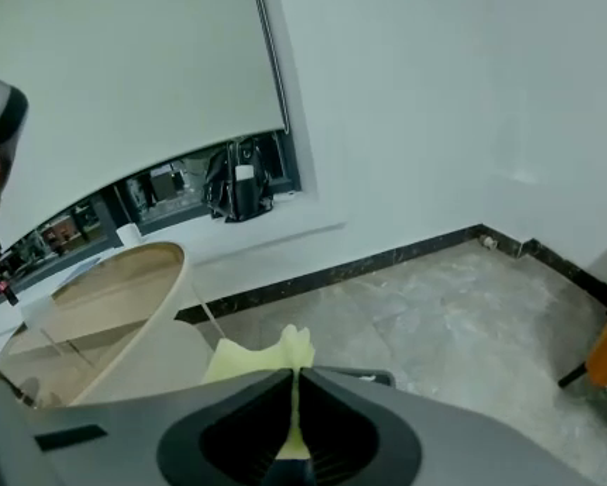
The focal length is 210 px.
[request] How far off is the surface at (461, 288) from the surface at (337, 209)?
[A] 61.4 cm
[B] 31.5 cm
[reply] A
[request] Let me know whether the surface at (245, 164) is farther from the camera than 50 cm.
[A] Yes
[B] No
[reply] A
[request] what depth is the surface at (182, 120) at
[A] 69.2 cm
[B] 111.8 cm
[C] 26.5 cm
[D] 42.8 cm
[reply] A
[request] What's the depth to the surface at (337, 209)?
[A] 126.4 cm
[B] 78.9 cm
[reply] B
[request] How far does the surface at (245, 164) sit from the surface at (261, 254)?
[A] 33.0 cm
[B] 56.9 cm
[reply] A
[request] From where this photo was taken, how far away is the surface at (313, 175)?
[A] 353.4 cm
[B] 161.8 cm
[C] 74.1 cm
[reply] C
